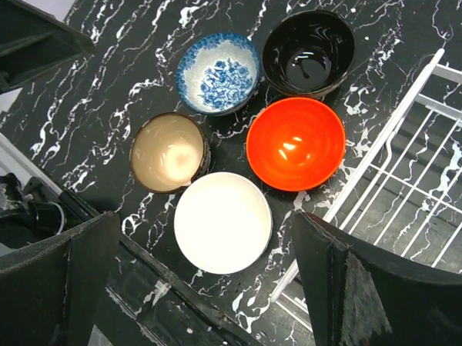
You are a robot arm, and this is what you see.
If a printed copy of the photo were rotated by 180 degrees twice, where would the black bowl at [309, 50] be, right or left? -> Right.
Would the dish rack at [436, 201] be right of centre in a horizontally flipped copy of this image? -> No.
